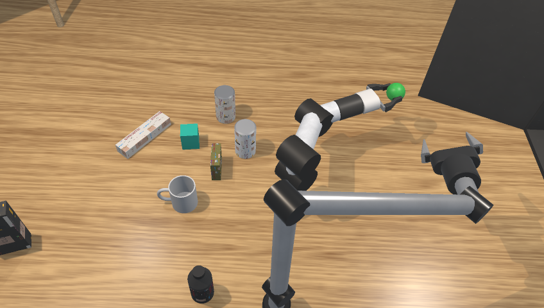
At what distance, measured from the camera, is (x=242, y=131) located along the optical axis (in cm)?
139.5

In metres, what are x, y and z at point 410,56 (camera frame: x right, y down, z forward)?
(0.543, -0.384, 1.833)

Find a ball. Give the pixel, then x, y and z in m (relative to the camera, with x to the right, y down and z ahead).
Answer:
[395,90], at (0.369, -0.189, 1.395)

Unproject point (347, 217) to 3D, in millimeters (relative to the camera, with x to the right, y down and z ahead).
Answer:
(221, 185, 1367)

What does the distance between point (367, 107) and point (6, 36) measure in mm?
1416

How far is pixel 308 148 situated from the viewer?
1.180 metres

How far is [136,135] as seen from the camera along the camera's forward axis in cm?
148.2

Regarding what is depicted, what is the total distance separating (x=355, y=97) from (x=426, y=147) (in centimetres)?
29.0

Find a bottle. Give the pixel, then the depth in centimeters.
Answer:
(201,284), 111.7 centimeters

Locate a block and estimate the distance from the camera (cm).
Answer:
(189, 136), 145.0 cm

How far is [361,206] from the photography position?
0.833 meters

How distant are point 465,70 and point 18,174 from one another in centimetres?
145.0

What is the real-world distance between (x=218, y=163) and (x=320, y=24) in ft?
2.862

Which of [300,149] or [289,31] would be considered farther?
[289,31]

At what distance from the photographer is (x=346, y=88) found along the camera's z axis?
170.3cm

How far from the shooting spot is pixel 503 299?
123.0 cm

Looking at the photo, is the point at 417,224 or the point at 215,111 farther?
the point at 215,111

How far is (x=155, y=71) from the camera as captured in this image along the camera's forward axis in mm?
1719

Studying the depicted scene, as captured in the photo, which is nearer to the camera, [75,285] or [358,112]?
[75,285]

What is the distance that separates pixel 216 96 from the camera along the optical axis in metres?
1.485

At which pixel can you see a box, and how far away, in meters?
(143,135), 1.483 meters
